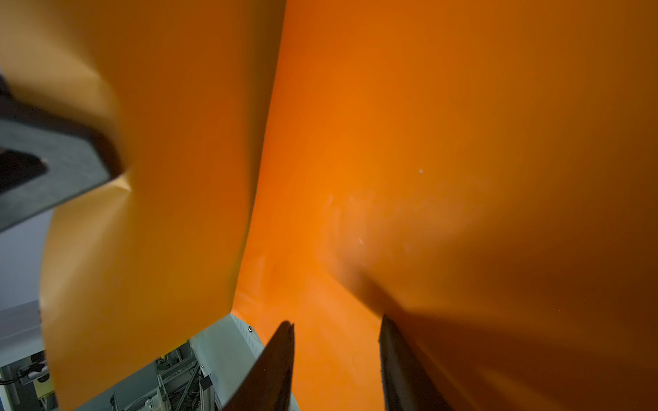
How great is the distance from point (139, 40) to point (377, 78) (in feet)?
0.206

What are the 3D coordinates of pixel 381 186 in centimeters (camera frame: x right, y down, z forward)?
(1.7, -0.6, 7.8)

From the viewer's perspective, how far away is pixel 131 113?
6.9 cm

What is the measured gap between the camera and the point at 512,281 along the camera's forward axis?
5.9cm

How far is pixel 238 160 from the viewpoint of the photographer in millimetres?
107

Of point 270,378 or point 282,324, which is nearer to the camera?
point 270,378

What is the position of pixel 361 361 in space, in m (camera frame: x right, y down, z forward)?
(0.014, 0.063, 0.106)

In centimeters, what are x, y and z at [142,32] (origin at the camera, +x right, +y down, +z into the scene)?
(-4.7, -4.1, 6.1)

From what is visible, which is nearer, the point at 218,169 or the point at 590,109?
the point at 590,109

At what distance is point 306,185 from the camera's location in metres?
0.103

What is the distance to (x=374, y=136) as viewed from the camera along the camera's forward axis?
7.4cm

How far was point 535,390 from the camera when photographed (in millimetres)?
61

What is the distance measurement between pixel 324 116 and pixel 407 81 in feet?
0.108

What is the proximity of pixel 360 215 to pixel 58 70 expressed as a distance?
9.1 cm

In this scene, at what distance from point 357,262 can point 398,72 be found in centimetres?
6.4

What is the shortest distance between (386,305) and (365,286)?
1.0 cm

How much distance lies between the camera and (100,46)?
0.209 ft

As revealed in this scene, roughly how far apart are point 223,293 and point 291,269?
0.219ft

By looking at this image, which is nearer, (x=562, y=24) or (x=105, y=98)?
(x=562, y=24)

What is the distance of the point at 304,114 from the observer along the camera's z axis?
0.303ft

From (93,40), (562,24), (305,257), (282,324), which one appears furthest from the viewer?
(305,257)

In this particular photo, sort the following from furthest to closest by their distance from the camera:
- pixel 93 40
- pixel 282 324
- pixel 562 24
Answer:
pixel 282 324 → pixel 93 40 → pixel 562 24

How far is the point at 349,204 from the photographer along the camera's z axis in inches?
3.53
